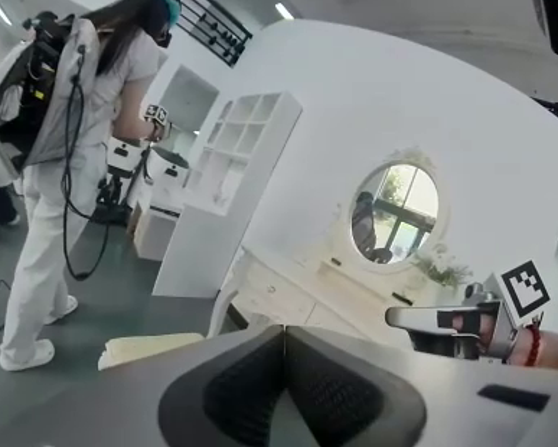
If I drew a straight line from point (279, 289) to point (231, 296), how long would it be, in feet? Reply in plain English.
Answer:
Between point (279, 289) and point (231, 296), the distance is 1.1 feet.
distance camera point (302, 33)
Use feet. Reply in plain English.
Answer:
From the viewpoint of this photo, point (302, 33) is 7.2 feet away.
What's the depth of point (211, 186) in this frame, in feet? Reply in plain English.
Answer:
Looking through the camera, point (211, 186) is about 7.3 feet away.
Guess how far point (279, 289) is from the lens. Use feet. Reply in plain English.
Answer:
The camera's distance to point (279, 289) comes out to 3.0 feet.
Say the depth of point (116, 287). Use feet. Reply in plain English.
Answer:
In this image, the depth of point (116, 287) is roughly 4.4 feet.
Range to point (149, 94), in feet? Reply in plain English.
Answer:
In this image, the depth of point (149, 94) is roughly 8.5 feet.
